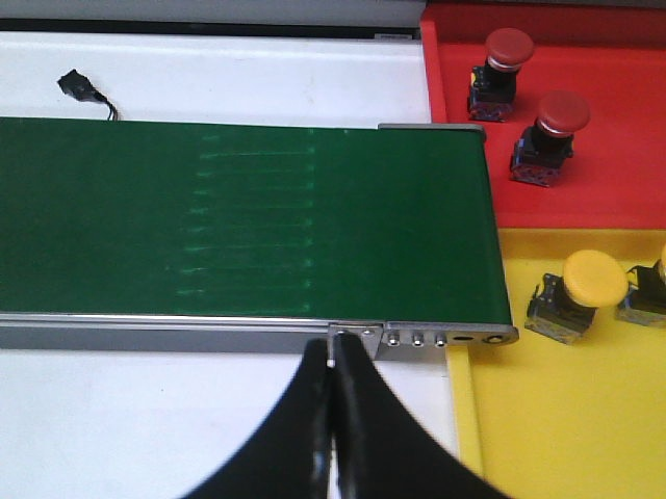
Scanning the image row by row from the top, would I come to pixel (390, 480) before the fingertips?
No.
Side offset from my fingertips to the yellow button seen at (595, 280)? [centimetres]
15.4 cm right or so.
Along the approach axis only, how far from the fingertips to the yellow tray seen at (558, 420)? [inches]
About 6.8 in along the axis.
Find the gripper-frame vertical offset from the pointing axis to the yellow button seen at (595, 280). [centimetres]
It's 5.8 cm down.
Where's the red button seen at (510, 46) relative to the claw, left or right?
Right, no doubt.
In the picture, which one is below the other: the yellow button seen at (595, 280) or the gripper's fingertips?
In the picture, the gripper's fingertips are below the yellow button seen at (595, 280).
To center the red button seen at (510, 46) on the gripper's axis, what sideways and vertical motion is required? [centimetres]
It's 14.0 cm right and 7.1 cm up.
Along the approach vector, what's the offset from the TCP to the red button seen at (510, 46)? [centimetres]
About 32.7 cm, forward only.
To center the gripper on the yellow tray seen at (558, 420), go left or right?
Right, I think.
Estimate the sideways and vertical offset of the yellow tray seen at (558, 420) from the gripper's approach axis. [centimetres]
You'd move 14.7 cm right and 15.9 cm down.
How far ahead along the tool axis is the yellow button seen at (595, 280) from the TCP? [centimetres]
17.3 cm.
